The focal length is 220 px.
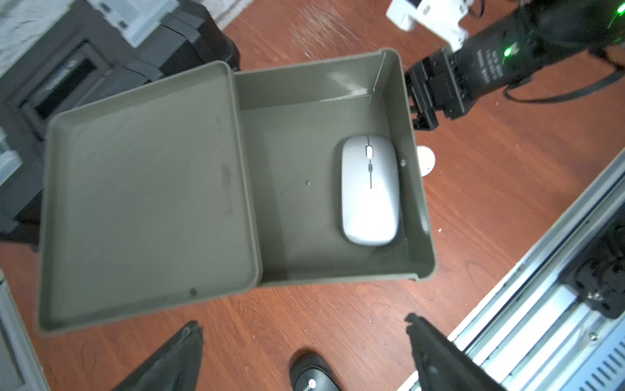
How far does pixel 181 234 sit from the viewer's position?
0.179 metres

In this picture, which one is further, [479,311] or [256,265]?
[479,311]

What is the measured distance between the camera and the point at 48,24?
0.331 metres

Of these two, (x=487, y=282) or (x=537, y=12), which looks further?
(x=487, y=282)

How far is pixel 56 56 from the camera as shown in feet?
0.989

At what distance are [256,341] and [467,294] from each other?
1.119 ft

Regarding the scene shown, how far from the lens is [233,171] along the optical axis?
184mm

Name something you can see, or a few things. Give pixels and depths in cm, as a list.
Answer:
- drawer (320, 84): 24.0 cm

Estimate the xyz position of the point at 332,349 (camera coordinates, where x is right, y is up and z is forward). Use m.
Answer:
(0.040, -0.217, 0.344)

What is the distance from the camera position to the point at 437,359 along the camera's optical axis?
7.4 centimetres

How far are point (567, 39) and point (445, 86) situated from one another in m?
0.085

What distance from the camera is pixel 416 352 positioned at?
8.8cm

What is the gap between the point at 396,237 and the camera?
0.225m

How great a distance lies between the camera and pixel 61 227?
19.5 centimetres

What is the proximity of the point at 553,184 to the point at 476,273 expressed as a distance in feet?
0.601

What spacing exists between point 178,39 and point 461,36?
33.4cm

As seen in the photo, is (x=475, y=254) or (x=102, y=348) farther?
(x=102, y=348)

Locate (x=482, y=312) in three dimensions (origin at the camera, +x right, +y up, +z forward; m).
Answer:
(0.265, -0.157, 0.330)
